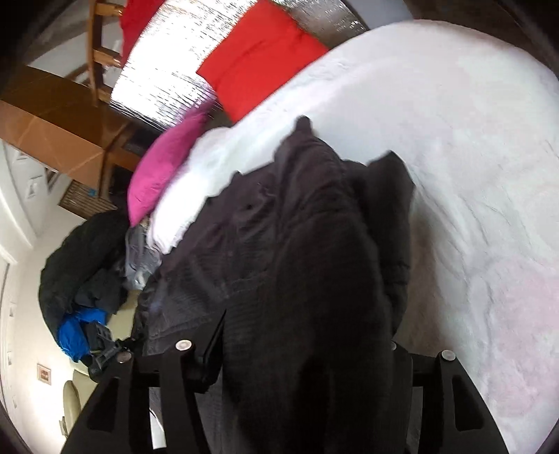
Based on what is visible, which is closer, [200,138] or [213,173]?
[213,173]

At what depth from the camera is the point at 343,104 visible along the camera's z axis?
21.5 centimetres

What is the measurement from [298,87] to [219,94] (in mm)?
436

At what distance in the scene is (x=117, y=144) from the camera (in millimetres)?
708

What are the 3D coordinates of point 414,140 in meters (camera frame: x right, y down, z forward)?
(0.109, -0.088, 0.137)

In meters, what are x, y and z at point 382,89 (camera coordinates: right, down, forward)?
(0.112, -0.177, 0.175)

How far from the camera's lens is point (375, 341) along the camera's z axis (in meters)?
0.064

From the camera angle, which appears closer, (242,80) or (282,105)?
(282,105)

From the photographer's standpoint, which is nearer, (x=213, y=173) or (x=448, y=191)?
(x=448, y=191)

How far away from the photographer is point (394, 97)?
0.162 metres

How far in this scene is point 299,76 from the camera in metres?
0.387

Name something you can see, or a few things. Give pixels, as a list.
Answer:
- white blanket [471,157]

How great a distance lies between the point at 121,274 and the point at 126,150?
1.918 feet

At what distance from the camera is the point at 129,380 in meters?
0.049

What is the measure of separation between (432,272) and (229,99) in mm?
743

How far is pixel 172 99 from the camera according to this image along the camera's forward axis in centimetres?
70.6

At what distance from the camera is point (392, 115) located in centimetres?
15.9
